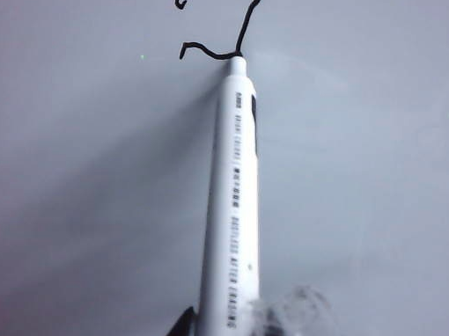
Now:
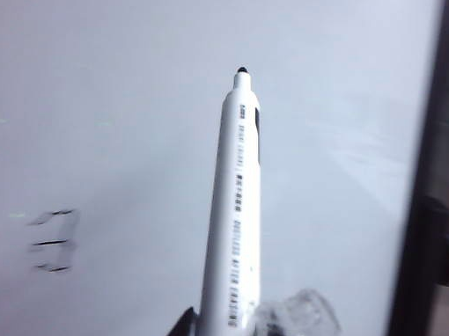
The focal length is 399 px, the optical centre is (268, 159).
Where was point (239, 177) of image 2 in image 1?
moved
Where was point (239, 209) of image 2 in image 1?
moved
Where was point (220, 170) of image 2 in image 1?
moved
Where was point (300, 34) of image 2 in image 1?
out of view
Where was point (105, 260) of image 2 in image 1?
[324, 35]
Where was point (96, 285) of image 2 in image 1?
[294, 99]
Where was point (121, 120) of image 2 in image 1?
out of view
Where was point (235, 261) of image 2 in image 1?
moved
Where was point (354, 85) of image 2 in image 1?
out of view
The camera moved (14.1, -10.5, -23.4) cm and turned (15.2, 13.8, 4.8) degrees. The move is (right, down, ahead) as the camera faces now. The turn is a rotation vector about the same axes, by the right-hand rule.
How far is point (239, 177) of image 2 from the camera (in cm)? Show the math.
In image 1: it moved, so can't triangulate
Depth by eye: about 11.9 cm
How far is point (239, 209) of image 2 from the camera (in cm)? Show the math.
In image 1: it moved, so can't triangulate
Depth by eye: about 11.1 cm
